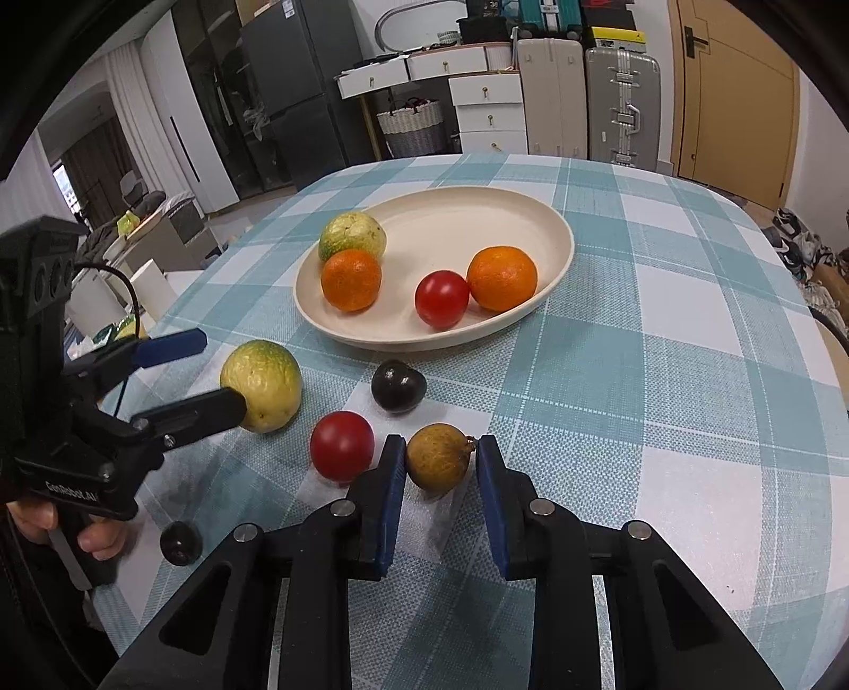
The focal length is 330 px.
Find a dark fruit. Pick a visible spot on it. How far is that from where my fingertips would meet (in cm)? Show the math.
Where the fingertips would meet: pixel (443, 457), depth ≈ 12.9 cm
Dark fruit: pixel (399, 386), depth ≈ 14.5 cm
Forward = object depth - fingertip depth = 14.5 - 12.9 = 1.6 cm
Right of the fingertips ≈ -2.0 cm
Down from the fingertips ≈ -2.8 cm
Total distance = √(forward² + right² + down²) = √(1.6² + (-2.0)² + (-2.8)²) = 3.8 cm
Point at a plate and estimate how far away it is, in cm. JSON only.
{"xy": [438, 229], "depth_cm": 25.8}
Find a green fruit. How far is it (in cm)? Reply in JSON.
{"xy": [260, 370], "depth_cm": 13.8}
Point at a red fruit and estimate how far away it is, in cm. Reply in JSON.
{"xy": [343, 437], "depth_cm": 12.7}
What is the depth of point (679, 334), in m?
0.157
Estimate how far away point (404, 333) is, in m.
0.189
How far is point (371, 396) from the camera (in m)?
0.169
